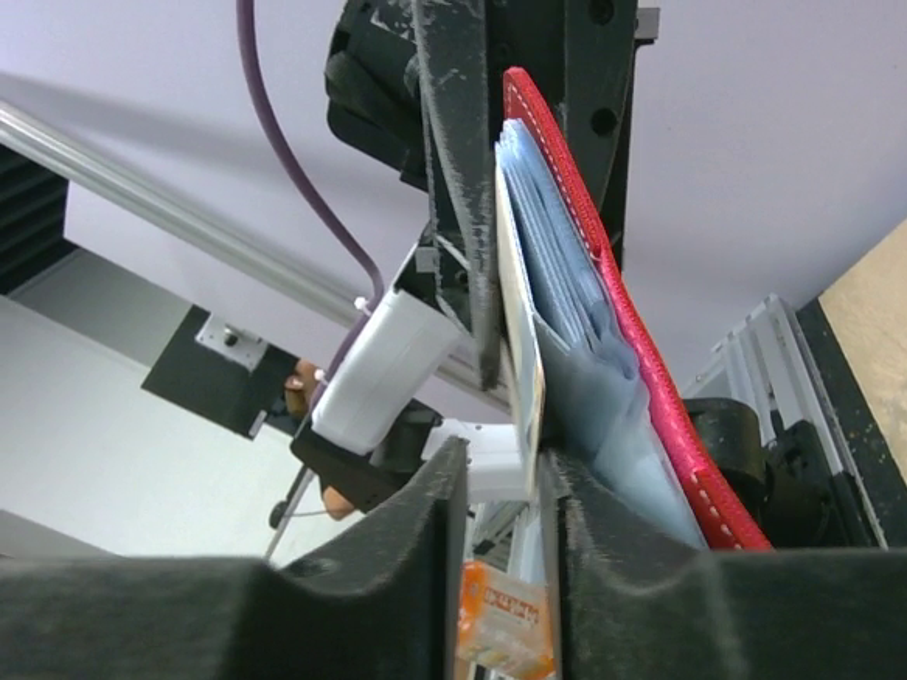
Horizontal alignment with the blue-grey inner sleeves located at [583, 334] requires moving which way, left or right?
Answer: Right
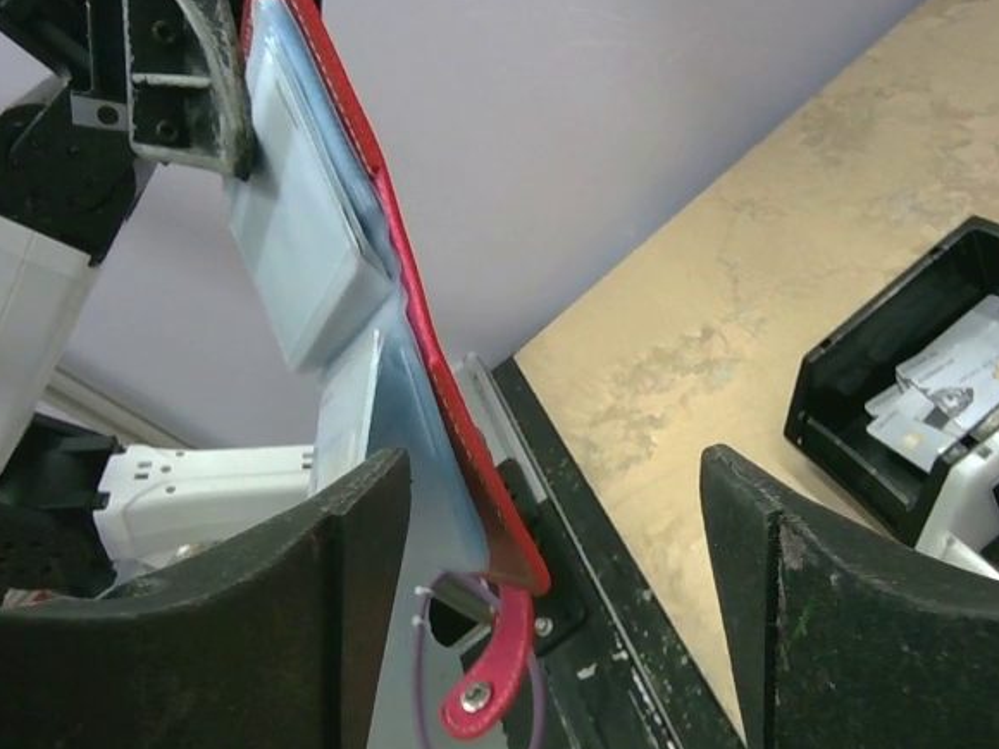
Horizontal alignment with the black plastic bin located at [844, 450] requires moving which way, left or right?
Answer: Right
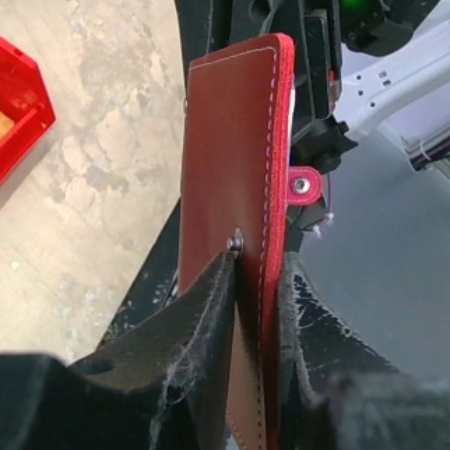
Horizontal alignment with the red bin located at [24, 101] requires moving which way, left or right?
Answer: Left
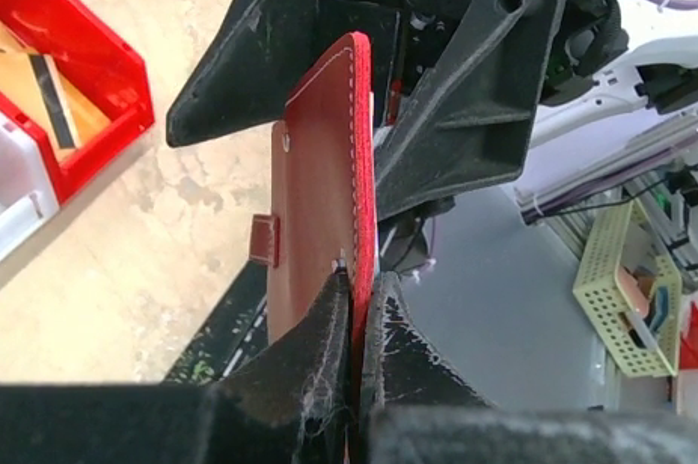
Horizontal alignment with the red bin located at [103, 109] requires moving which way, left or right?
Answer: Left
